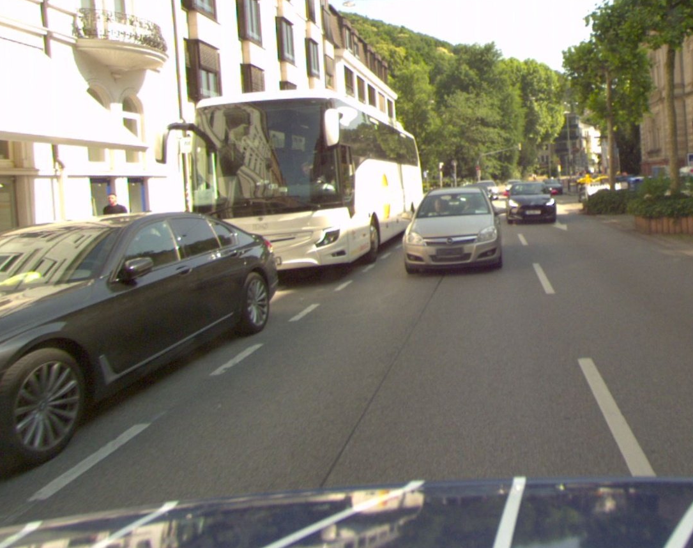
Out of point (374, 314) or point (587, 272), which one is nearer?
point (374, 314)

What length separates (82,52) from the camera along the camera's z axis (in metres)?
16.8

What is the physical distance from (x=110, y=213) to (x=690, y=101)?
36.8 m

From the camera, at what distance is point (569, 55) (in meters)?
22.0

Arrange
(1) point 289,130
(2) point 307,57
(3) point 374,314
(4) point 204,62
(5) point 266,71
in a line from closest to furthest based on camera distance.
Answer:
(3) point 374,314 → (1) point 289,130 → (4) point 204,62 → (5) point 266,71 → (2) point 307,57

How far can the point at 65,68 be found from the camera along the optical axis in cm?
1659

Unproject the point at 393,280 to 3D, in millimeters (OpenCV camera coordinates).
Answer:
(930, 112, 10826)

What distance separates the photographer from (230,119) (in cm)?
1057

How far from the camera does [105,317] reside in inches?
203

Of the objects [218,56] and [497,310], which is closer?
[497,310]

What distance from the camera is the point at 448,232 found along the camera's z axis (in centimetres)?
981

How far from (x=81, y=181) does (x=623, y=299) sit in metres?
14.3

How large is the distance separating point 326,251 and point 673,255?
22.2ft

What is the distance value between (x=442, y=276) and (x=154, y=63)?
1248 cm

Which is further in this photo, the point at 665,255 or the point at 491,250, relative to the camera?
the point at 665,255

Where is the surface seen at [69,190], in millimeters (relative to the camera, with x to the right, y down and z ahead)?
(-6392, -2205, 16839)

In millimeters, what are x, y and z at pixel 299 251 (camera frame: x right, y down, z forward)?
(-618, -388, 10193)

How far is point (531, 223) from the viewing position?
20.1 meters

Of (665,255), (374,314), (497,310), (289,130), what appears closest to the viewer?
(497,310)

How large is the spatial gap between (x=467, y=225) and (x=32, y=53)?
11.2 metres

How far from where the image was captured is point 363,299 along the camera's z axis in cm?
928

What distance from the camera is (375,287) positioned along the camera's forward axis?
409 inches

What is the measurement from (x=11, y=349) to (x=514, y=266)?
27.2 feet
